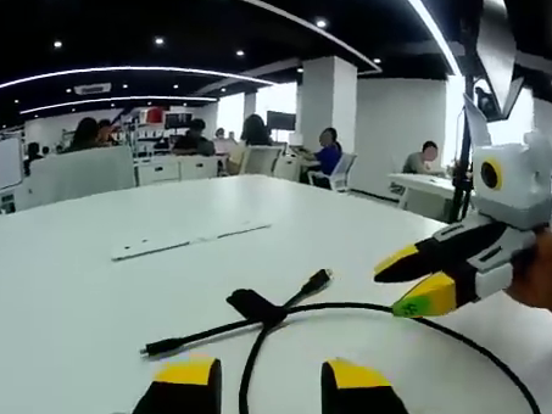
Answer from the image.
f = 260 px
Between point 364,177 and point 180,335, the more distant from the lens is point 364,177.
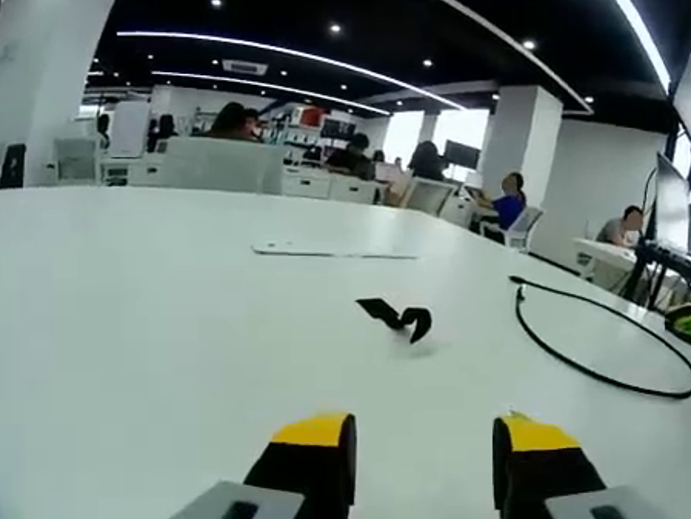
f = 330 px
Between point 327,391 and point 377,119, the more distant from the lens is point 377,119.
